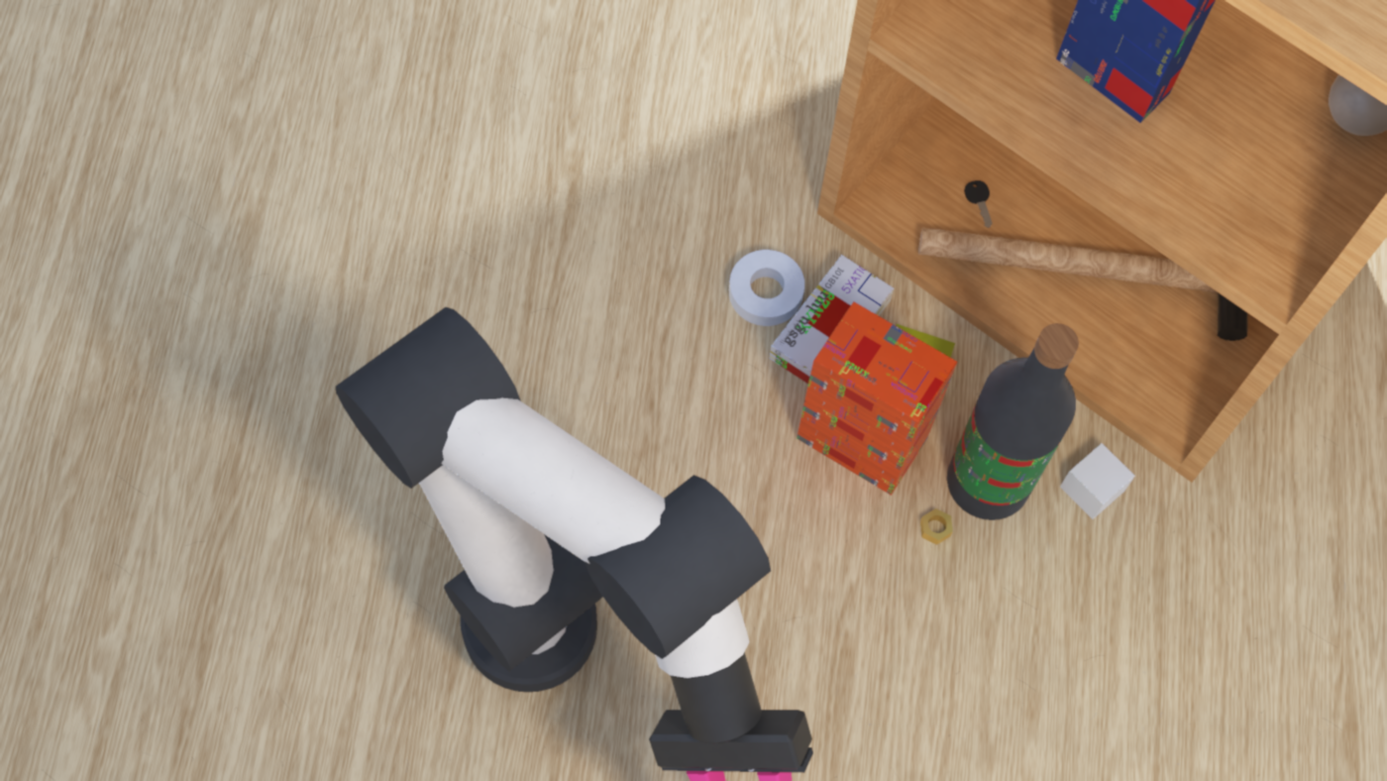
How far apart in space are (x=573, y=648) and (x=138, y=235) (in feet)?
1.900

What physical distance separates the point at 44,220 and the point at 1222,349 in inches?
43.21

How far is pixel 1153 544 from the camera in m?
1.670

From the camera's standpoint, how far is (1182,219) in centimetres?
144.3

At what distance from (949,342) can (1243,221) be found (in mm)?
355

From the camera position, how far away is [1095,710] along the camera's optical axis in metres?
1.611

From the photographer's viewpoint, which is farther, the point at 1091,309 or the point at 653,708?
the point at 1091,309

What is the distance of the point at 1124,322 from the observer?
68.31 inches

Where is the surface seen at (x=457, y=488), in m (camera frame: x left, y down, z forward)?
(0.169, 0.070, 1.351)

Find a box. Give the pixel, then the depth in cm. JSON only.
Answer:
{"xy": [827, 314], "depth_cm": 171.6}

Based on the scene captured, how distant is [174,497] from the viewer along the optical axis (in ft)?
5.449

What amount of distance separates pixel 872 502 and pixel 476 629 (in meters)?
0.379

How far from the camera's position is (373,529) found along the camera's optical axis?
1655 mm

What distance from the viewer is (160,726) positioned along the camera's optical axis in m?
1.582

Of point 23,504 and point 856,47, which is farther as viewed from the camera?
point 23,504

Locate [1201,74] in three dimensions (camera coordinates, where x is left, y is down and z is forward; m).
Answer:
(-0.402, -0.250, 1.494)

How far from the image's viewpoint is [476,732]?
1588 millimetres

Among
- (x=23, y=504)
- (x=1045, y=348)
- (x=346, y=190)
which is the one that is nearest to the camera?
(x=1045, y=348)
